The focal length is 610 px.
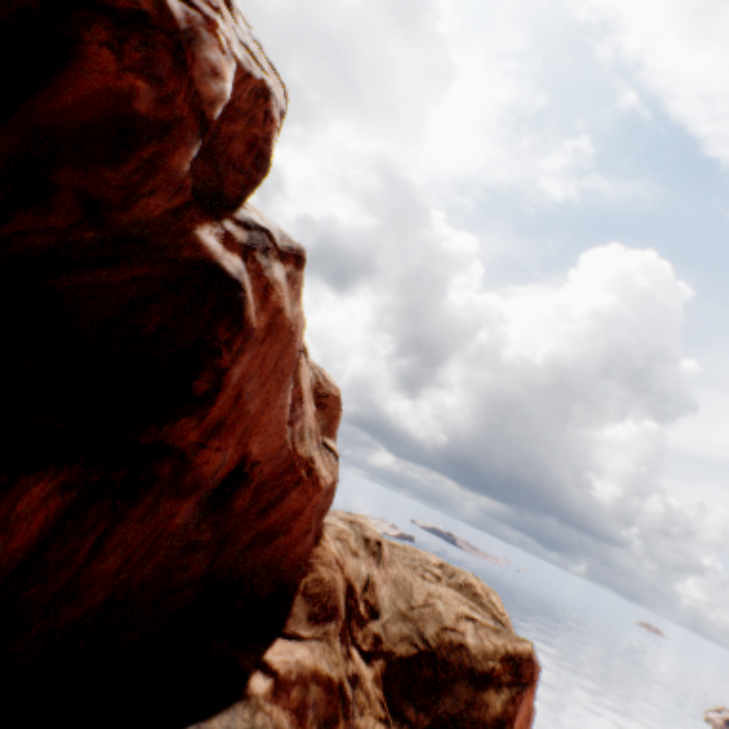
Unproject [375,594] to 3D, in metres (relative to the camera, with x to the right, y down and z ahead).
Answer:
(0.34, 5.74, 14.86)

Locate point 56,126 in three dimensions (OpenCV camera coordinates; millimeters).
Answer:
(-2707, -2098, 5854)

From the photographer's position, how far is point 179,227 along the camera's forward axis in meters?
7.25

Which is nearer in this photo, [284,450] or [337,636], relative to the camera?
[284,450]

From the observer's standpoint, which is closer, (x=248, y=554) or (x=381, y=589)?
(x=248, y=554)

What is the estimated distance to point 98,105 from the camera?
5.80m

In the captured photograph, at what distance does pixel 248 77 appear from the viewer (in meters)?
8.70

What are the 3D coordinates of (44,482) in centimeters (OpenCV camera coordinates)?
(-306, 117, 622)

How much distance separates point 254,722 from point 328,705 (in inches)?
81.1

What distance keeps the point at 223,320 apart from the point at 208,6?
3.57 metres

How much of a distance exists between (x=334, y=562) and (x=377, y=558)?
3.98 meters

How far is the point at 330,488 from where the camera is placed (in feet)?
45.2

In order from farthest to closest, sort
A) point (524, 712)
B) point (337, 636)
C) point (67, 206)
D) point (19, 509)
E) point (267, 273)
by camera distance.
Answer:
point (524, 712) > point (337, 636) > point (267, 273) > point (67, 206) > point (19, 509)

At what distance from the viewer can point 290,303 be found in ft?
31.2

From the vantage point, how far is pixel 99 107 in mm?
5818

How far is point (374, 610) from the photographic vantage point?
1445 centimetres

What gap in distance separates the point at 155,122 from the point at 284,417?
517cm

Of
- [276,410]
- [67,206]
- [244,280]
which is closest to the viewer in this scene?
[67,206]

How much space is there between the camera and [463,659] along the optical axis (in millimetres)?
13975

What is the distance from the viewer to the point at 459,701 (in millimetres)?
13064

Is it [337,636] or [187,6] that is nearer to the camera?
[187,6]

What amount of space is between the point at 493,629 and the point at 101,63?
48.1 feet

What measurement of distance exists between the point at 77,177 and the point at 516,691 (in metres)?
13.7
